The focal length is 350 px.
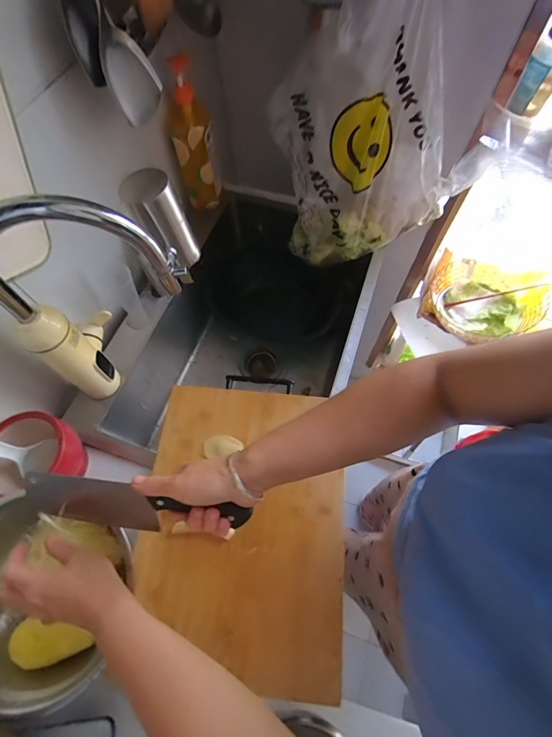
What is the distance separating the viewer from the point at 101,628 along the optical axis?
1.139 feet

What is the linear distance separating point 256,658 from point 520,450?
0.42 metres

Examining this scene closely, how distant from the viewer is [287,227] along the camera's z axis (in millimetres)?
852

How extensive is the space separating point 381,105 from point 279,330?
61.0cm

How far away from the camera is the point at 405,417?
1.123 ft

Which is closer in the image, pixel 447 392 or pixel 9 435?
pixel 447 392

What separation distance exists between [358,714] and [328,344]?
39.70 inches

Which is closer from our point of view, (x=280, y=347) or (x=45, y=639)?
(x=45, y=639)

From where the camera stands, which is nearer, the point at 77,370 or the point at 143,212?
the point at 143,212

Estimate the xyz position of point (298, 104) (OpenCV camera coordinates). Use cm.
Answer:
(3.8, -43.6, 57.3)

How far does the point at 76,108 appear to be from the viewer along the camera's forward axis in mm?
527

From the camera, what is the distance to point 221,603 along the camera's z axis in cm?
47.2

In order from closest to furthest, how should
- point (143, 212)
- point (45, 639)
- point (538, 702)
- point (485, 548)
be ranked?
1. point (538, 702)
2. point (485, 548)
3. point (143, 212)
4. point (45, 639)

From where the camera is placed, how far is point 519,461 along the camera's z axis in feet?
0.74

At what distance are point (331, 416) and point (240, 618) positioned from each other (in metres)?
0.32

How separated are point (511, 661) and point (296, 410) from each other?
0.41 m

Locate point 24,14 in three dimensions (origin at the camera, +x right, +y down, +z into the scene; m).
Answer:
(-0.299, -0.421, 0.413)

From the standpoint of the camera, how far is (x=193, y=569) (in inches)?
19.29

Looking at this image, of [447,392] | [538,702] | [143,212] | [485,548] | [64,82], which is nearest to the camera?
[538,702]

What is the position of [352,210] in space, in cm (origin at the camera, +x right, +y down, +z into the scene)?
(15.1, -31.2, 68.7)

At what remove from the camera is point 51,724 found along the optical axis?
15.77 inches

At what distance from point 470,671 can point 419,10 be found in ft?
2.17

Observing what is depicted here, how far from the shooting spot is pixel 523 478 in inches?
8.55
